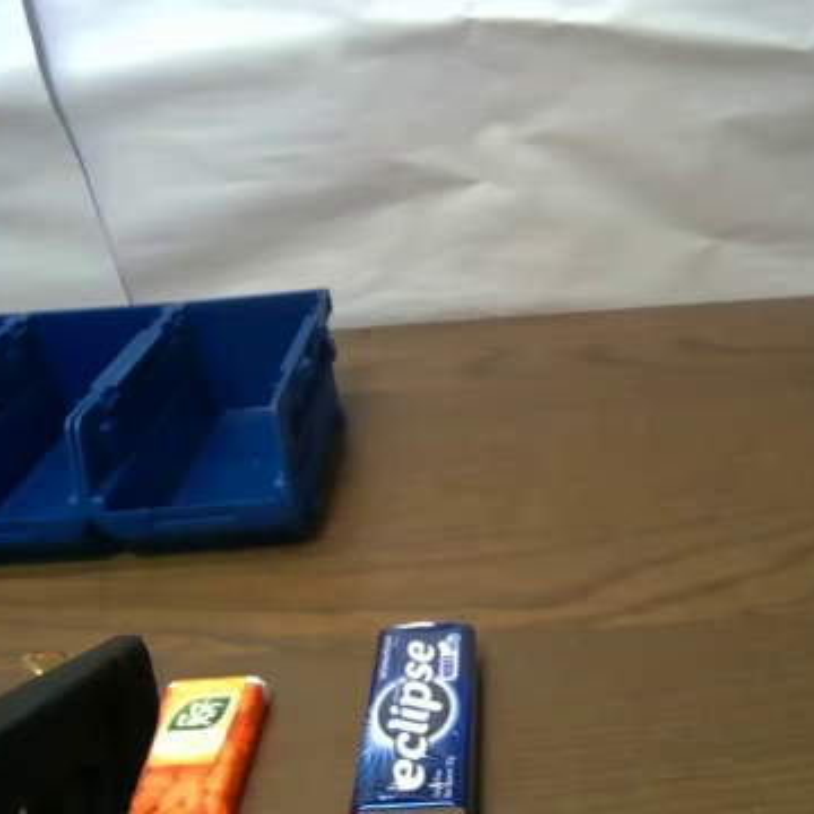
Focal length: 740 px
Suppose a camera move to centre the orange box at (211, 711) is too small. Which side of centre will the orange box at (211, 711) still be on, left or right?

Left

To grab the orange box at (211, 711), should the gripper move toward the left or right side of the image?

Left

